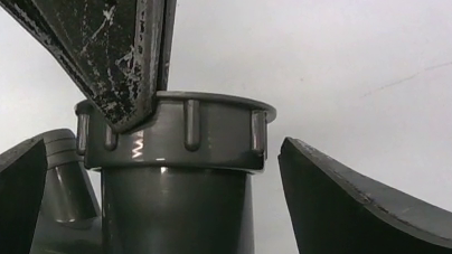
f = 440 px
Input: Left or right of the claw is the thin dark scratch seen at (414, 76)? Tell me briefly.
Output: The thin dark scratch seen at (414, 76) lies to the gripper's right.
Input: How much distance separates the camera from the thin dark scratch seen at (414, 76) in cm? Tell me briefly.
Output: The thin dark scratch seen at (414, 76) appears at a camera distance of 38.6 cm.
